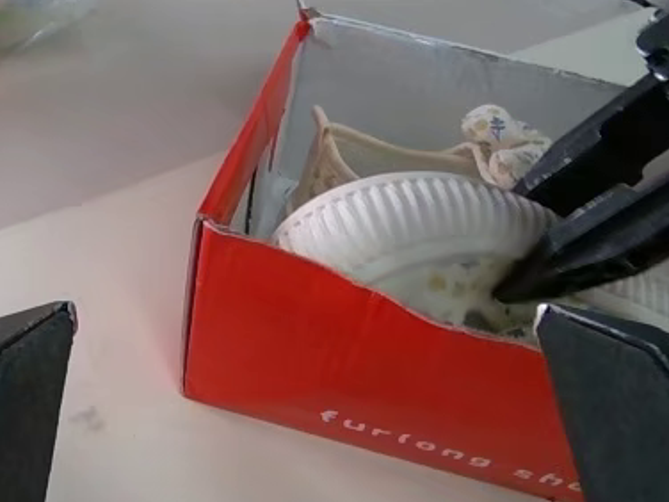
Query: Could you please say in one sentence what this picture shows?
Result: The picture shows black gripper-like parts reaching into an open red box that holds a white ridged dish-like item and some patterned fabric.
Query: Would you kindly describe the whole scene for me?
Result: An open red cardboard box with a pale interior sits on a light-coloured surface. Inside it are a white ridged item that looks like a paper plate or bowl and some pale patterned fabric. Dark gripper parts appear at the left and right edges, and black finger-like parts reach into the box from the right.
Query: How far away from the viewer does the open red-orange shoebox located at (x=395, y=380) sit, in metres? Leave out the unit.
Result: 0.205
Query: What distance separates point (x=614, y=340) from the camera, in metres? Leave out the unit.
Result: 0.089
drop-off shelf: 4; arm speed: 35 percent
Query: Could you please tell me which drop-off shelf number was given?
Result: The drop-off shelf given is number 4.
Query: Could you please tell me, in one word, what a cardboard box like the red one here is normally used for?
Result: Storage
